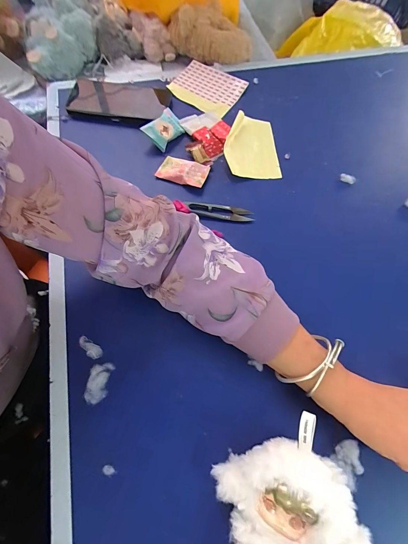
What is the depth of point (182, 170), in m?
0.424
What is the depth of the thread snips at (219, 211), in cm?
41.5
